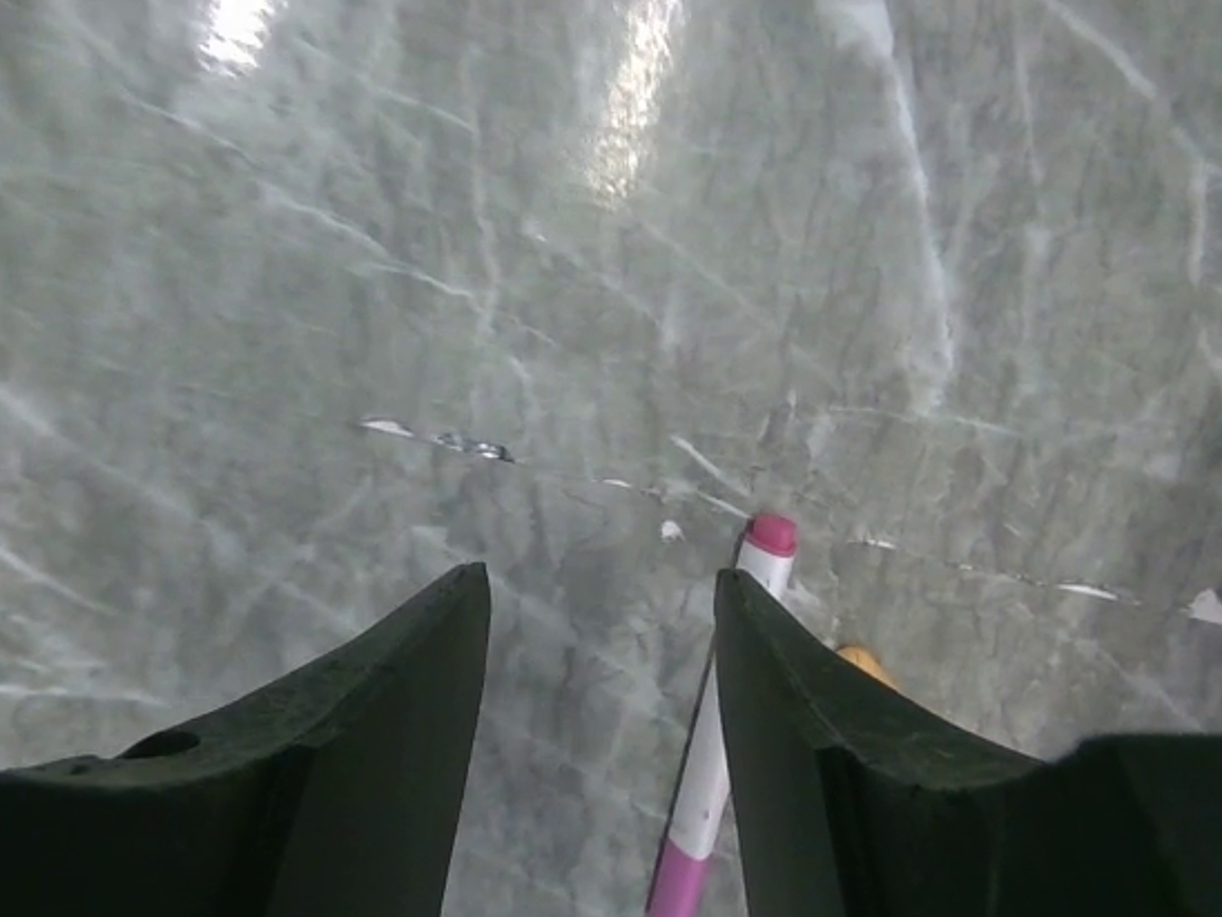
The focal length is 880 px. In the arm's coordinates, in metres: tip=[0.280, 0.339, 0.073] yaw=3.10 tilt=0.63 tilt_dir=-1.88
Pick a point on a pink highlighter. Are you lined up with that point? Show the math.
Pink highlighter: at (768, 549)
Where the gripper would land if lowered straight down: (560, 489)
Offset right in the picture ~ 0.050 m
Offset up in the picture ~ -0.016 m
Picture right, in the arm's axes = (cos(yaw), sin(yaw)) = (cos(3.10), sin(3.10)) = (-0.999, 0.042)
Picture up, in the arm's axes = (-sin(yaw), cos(yaw)) = (-0.042, -0.999)
Move = offset right * picture right + offset up * picture up = 0.050 * (-0.999, 0.042) + (-0.016) * (-0.042, -0.999) = (-0.049, 0.018) m
Target = tip + move = (0.280, 0.339) + (-0.049, 0.018) = (0.231, 0.357) m
Distance to move = sqrt((-0.049)**2 + 0.018**2) = 0.052 m
Lined up (within 0.02 m)? 0.052 >= 0.02, so no
